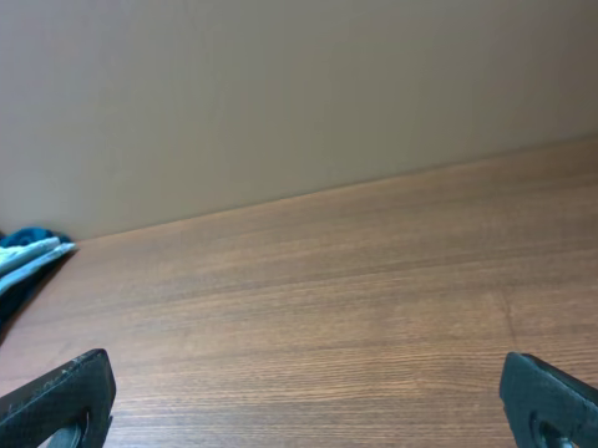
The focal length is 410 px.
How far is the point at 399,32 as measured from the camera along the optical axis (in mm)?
503

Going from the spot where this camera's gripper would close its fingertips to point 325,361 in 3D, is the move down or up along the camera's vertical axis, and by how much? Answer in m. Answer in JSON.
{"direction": "down", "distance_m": 0.082}

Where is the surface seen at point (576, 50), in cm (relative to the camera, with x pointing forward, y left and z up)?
(48.1, -34.5, 21.6)

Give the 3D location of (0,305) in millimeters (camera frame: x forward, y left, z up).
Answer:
(588, 423, -116)

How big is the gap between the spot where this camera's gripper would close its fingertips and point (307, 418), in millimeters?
232

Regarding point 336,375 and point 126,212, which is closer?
point 336,375

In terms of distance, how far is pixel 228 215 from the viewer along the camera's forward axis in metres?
0.671

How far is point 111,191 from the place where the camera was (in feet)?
2.327

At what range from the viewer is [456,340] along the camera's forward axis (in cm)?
31.8

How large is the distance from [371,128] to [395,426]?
41.3cm

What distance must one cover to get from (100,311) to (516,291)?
484 mm

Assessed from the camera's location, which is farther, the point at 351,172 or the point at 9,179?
the point at 9,179

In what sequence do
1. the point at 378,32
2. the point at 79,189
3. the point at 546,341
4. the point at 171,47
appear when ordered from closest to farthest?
the point at 546,341 < the point at 378,32 < the point at 171,47 < the point at 79,189

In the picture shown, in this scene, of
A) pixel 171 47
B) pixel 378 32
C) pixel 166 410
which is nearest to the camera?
pixel 166 410

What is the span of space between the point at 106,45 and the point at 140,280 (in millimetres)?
331

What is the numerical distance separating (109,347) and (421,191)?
16.89 inches

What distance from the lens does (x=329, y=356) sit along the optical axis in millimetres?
344

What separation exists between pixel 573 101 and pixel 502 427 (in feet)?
1.508

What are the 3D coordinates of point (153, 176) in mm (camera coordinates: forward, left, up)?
(678, 239, 79)

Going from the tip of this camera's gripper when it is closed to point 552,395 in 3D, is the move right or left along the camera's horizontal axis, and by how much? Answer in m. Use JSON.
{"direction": "right", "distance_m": 0.045}

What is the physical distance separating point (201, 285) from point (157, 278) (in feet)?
0.292

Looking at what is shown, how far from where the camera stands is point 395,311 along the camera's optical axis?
36.6cm

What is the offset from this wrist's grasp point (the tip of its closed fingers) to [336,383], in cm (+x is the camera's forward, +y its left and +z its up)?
(22.3, -2.6, -9.2)

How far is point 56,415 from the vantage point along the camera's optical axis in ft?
0.247

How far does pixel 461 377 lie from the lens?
288 millimetres

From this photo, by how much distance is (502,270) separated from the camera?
0.368 meters

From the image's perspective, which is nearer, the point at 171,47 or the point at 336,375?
the point at 336,375
